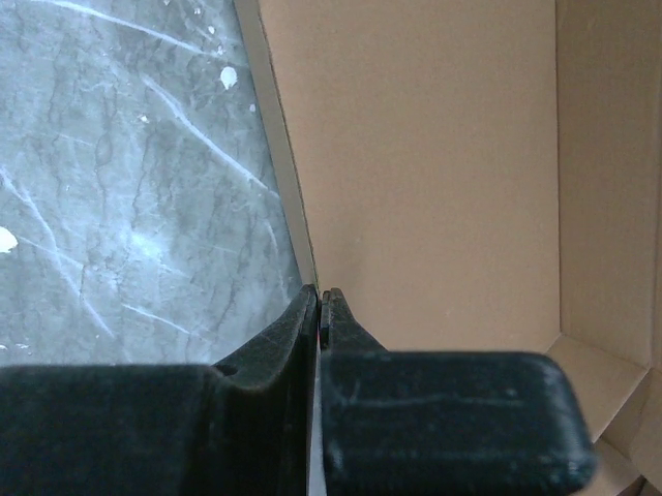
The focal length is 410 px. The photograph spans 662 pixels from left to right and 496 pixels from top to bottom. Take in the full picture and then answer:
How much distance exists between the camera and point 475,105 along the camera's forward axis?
22.0cm

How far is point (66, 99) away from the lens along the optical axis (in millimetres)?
147

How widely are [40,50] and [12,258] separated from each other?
77 millimetres

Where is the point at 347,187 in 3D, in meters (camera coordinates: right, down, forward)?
(0.004, -0.027, 0.193)

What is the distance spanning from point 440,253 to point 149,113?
0.161 metres

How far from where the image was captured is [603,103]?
22.6cm

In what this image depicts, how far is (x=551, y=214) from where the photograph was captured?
0.269 metres

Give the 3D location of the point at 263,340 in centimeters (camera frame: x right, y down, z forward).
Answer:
(-1.7, 2.2, 9.3)

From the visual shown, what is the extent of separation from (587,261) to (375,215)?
0.528 feet

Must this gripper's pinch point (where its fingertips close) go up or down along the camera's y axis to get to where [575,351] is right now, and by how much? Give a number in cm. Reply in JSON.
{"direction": "down", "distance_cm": 6.0}

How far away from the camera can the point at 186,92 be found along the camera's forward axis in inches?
6.41

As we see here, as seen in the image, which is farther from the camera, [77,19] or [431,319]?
[431,319]

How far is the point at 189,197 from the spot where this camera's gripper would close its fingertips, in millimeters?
75

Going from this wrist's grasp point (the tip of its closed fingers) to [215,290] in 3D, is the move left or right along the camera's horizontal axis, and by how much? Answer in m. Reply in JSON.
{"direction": "left", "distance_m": 0.054}

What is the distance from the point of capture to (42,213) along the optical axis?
0.502ft

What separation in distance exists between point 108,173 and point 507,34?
0.209 meters

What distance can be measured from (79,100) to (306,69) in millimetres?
88

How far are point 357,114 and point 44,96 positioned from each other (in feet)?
0.401

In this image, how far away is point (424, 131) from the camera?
0.208m

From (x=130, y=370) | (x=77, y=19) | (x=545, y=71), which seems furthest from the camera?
(x=545, y=71)

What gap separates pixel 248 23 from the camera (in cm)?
15.9

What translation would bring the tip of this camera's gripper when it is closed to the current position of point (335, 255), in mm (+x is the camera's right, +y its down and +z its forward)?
(2, -12, 48)

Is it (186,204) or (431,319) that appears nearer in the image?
(186,204)

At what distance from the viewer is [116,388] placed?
0.032 meters

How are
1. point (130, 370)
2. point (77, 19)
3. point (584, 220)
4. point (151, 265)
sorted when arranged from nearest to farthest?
1. point (130, 370)
2. point (77, 19)
3. point (151, 265)
4. point (584, 220)

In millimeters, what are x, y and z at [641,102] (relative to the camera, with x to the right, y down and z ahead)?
(159, -75, 211)

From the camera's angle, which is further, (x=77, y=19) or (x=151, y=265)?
(x=151, y=265)
